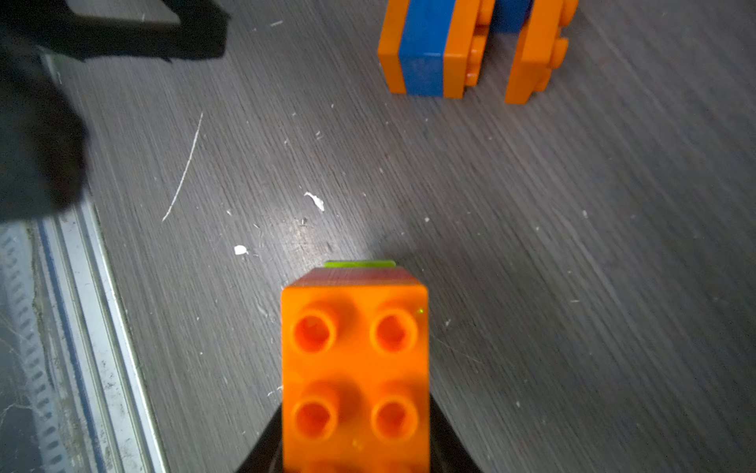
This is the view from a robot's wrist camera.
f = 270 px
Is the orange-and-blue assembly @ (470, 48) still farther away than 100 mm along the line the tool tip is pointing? Nope
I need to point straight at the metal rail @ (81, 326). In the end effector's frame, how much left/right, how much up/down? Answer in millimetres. 239 to the left / 72 down
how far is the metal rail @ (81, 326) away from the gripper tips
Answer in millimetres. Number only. 269
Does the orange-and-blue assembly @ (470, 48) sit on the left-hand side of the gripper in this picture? Nope
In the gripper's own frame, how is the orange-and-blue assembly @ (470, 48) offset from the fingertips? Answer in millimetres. 40 to the right / 104 up / 66 forward
